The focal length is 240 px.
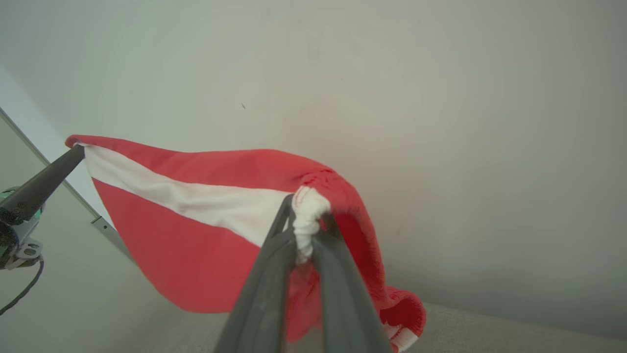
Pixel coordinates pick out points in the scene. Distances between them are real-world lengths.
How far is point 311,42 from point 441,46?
144 mm

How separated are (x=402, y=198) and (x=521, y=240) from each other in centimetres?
15.1

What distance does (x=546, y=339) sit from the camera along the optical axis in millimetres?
244

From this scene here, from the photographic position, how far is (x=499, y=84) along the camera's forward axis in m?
0.227

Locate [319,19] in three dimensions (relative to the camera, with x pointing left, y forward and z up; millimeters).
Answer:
(-6, 272, 199)

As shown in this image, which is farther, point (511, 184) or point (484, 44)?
point (511, 184)

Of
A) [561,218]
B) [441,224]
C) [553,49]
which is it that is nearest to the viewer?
[553,49]

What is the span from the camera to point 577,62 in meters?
0.192

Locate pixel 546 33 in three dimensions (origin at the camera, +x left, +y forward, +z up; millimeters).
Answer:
(-197, 193, 136)

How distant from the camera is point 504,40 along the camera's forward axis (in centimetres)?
20.9

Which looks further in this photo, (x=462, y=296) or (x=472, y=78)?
(x=462, y=296)

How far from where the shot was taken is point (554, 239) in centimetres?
27.5

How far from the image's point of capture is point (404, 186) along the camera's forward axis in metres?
0.332

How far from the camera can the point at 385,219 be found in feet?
1.238

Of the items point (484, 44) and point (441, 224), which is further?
point (441, 224)

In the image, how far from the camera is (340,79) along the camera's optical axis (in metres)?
0.297

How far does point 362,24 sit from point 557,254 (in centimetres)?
35.3

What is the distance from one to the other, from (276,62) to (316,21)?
7.6 cm

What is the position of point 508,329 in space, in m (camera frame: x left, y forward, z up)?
(-0.221, 0.265, -0.154)

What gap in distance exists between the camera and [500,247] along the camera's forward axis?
0.313m

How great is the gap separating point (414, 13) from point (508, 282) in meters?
0.363

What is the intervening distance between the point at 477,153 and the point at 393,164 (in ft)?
0.310

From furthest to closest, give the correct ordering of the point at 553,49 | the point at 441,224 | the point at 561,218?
the point at 441,224 → the point at 561,218 → the point at 553,49
